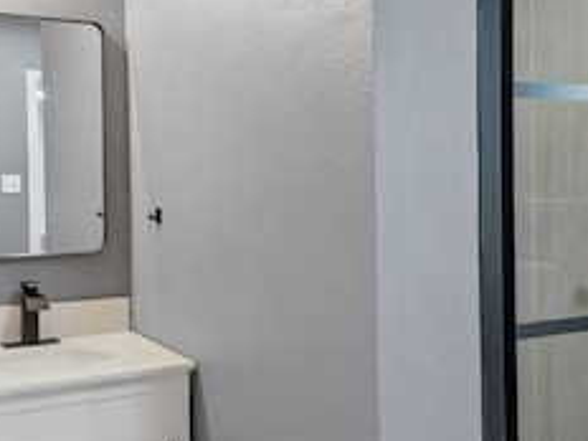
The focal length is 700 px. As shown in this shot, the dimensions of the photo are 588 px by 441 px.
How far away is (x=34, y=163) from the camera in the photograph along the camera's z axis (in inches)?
82.0

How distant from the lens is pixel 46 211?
2101 mm

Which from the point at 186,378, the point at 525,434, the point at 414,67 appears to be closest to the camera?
the point at 414,67

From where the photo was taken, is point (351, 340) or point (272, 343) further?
point (272, 343)

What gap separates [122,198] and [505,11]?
1.32 m

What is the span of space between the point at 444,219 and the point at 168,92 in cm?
97

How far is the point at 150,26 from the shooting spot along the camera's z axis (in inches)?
79.5

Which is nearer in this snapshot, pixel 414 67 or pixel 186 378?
pixel 414 67

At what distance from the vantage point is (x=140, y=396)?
1.73 m

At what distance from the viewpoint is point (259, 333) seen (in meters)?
1.53

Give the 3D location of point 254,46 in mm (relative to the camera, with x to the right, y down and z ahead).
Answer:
(-96, -377, 1510)

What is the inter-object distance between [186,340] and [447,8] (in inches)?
42.5

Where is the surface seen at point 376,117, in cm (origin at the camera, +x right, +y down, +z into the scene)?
(12, -17, 118)

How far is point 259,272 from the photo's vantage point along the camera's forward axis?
153cm

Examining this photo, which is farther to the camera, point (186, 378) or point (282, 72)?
point (186, 378)

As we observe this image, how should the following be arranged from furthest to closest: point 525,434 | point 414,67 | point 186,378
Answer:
point 186,378
point 525,434
point 414,67

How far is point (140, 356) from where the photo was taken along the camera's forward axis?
1904mm

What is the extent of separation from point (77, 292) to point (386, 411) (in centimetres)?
129

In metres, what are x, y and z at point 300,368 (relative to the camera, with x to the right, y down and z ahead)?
(0.00, 0.29, 1.40)

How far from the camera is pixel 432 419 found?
1.26 metres

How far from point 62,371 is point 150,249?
0.47m

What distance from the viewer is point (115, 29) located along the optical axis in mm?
2194

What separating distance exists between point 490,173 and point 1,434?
46.8 inches
